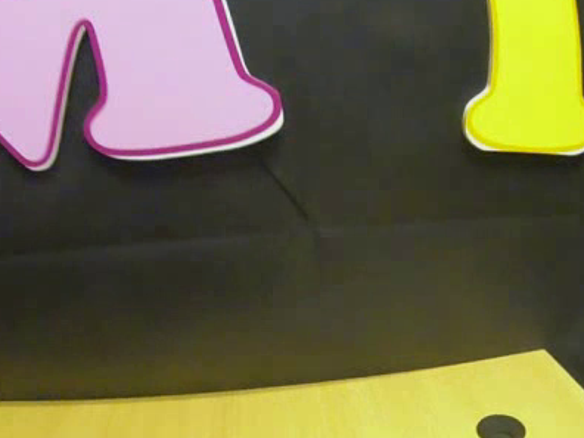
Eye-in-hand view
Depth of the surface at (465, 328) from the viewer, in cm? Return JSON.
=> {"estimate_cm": 52.9}
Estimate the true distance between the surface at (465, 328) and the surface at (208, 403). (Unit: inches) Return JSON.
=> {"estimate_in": 12.8}
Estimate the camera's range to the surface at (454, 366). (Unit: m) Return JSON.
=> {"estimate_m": 0.562}
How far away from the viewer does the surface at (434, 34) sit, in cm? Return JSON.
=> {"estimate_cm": 37.3}
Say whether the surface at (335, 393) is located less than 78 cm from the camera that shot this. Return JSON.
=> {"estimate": true}
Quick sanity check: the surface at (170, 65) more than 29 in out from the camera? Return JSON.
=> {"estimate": false}
